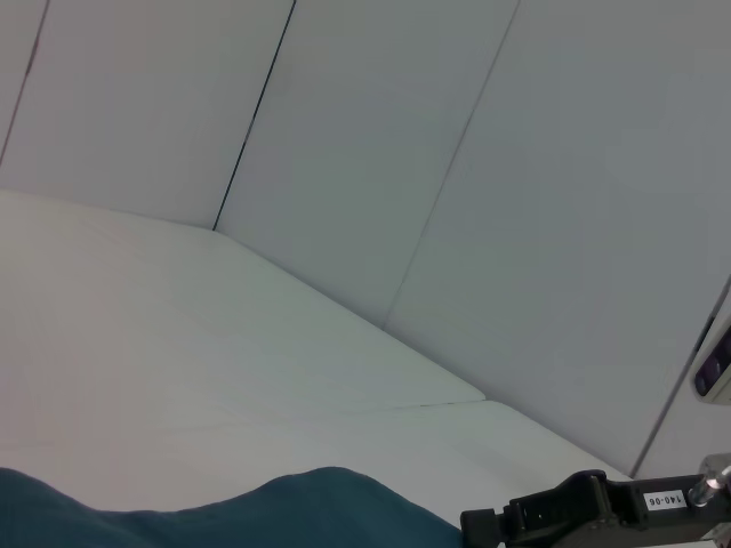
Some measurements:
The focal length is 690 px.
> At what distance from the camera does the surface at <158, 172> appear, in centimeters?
Around 110 cm.
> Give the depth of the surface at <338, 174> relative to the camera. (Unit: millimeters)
The depth is 1098 mm.
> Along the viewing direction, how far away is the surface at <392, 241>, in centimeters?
Approximately 103 cm.
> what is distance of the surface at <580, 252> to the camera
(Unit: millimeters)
Approximately 870 mm.
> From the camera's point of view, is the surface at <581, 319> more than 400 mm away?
yep
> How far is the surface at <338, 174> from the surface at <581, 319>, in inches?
Looks like 17 in.
